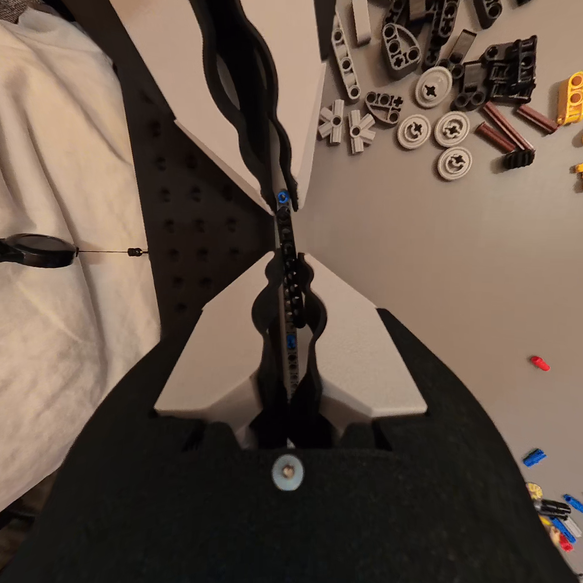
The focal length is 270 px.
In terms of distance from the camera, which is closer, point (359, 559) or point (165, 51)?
point (359, 559)

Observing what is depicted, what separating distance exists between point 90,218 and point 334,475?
256 millimetres

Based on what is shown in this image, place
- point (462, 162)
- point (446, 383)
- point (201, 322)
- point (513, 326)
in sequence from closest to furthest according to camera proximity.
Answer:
1. point (446, 383)
2. point (201, 322)
3. point (462, 162)
4. point (513, 326)

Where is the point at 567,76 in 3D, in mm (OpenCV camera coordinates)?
(149, -116, 143)

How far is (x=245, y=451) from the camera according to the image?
5.4 centimetres

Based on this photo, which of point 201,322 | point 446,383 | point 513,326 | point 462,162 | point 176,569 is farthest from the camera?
point 513,326

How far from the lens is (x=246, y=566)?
0.040m

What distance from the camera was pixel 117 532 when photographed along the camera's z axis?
4.4cm

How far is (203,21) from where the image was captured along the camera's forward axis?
9.0 cm

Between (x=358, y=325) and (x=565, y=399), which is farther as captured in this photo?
(x=565, y=399)

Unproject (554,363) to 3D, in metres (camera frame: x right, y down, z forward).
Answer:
(0.176, 0.048, 0.182)

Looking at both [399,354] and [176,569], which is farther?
[399,354]

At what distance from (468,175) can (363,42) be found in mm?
102

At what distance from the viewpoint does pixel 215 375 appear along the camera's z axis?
7.2 cm

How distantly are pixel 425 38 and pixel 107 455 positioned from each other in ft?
0.766

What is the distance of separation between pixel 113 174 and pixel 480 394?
0.330 m

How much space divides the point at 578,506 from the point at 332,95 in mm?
337

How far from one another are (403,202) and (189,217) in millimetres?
149

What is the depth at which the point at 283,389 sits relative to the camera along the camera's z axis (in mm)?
102

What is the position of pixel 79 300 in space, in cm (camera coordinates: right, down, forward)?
(-16.0, 0.6, 20.6)

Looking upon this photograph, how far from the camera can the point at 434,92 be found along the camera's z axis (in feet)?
0.499

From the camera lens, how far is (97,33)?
90 mm

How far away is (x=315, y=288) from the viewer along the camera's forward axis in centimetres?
10.6
